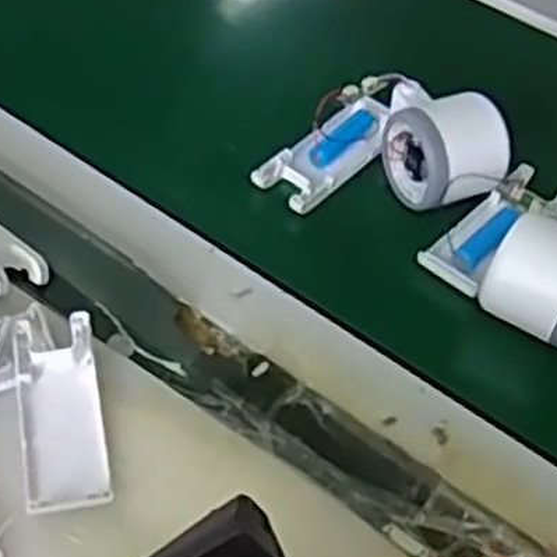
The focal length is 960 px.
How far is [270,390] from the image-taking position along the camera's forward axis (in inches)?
19.10

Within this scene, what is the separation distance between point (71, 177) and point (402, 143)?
0.648 feet

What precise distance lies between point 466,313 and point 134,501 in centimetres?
21.2

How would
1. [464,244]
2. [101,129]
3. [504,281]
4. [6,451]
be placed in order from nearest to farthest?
[6,451] → [504,281] → [464,244] → [101,129]

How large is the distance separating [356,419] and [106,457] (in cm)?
12.6

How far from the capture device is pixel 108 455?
440 millimetres

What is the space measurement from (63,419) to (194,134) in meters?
0.406

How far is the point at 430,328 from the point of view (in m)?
0.539

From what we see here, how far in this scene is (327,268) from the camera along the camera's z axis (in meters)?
0.564

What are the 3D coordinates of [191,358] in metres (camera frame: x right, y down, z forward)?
(-0.045, 0.041, 0.494)

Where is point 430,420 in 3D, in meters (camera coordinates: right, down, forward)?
(0.076, 0.071, 0.478)

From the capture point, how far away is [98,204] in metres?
0.562

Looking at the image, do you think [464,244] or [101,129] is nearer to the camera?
[464,244]

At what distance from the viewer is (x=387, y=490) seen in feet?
1.492

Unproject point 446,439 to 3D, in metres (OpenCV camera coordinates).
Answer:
(0.083, 0.079, 0.472)

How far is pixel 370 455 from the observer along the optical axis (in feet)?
1.531

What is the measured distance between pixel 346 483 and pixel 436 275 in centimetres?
14.0

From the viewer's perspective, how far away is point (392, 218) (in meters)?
0.561

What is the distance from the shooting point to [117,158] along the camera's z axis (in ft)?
2.546

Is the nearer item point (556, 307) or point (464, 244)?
point (556, 307)

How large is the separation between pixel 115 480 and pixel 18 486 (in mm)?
44

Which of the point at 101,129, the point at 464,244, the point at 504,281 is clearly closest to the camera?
the point at 504,281

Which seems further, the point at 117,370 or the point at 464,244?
the point at 464,244
